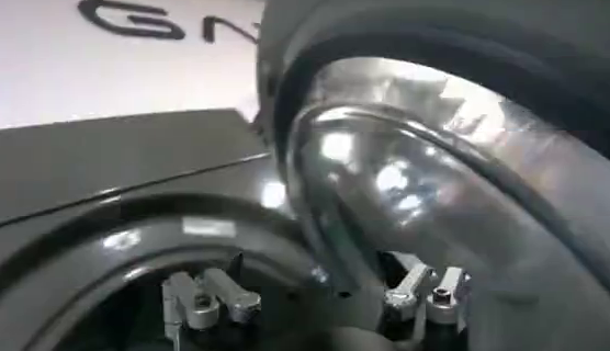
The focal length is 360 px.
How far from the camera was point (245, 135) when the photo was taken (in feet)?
2.153

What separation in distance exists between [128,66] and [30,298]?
72.85 inches

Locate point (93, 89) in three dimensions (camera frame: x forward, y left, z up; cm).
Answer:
(167.7, 99.6, 40.6)

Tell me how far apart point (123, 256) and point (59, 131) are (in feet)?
0.673

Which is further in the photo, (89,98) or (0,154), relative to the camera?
(89,98)

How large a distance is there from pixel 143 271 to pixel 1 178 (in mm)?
194

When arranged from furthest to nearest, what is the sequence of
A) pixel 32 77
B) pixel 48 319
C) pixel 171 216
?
pixel 32 77, pixel 171 216, pixel 48 319

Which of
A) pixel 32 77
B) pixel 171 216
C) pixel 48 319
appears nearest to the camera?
pixel 48 319

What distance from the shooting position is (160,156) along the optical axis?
535 mm

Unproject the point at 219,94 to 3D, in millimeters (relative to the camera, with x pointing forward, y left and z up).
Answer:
(2153, 509, 481)

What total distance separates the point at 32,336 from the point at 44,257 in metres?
0.084

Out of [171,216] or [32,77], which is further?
[32,77]

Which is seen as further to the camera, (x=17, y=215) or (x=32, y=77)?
(x=32, y=77)

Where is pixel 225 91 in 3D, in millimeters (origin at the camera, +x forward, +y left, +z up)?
(2211, 489, 514)

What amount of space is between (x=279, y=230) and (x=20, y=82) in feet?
5.161

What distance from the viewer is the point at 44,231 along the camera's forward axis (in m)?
0.393

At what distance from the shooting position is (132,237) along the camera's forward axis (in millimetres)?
436

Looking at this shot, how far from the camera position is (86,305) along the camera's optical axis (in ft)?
1.200

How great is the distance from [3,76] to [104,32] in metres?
0.670

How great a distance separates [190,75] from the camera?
7.024 feet

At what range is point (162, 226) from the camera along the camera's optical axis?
0.466 metres

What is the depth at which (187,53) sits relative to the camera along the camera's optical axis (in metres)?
2.280

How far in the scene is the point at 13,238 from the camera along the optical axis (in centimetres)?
37.6
